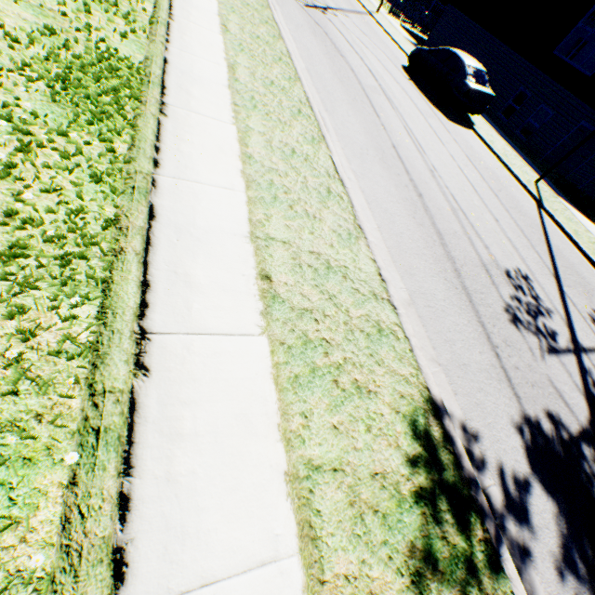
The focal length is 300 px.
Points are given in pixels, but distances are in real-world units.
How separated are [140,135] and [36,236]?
2.11 m

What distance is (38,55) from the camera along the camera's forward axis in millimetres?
4223

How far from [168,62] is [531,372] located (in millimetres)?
8221

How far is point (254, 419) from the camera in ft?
8.45

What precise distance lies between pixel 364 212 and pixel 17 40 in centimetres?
573

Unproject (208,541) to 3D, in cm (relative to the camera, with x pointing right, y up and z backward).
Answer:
(-60, -166, -202)

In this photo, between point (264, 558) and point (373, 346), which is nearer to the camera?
point (264, 558)

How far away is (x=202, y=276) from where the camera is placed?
3.17 metres

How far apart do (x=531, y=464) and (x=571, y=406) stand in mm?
1729

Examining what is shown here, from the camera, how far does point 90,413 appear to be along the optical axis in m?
2.19

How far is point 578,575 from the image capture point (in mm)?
3102

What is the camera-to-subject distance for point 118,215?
10.6ft

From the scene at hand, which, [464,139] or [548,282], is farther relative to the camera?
[464,139]

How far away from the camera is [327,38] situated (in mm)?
11734

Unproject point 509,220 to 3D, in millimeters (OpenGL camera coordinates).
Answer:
(5899, 2139, -8297)

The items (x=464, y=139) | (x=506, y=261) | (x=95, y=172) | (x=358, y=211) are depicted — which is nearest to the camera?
(x=95, y=172)

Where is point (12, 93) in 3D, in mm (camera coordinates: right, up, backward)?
(-3519, 2520, -3674)

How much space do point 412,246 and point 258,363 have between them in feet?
12.8

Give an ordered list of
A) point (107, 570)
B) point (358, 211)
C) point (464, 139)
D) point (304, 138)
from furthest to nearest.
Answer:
1. point (464, 139)
2. point (304, 138)
3. point (358, 211)
4. point (107, 570)

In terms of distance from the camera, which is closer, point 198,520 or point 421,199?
point 198,520

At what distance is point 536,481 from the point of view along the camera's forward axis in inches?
141

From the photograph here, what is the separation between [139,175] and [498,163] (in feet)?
43.1

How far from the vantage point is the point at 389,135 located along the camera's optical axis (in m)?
8.30
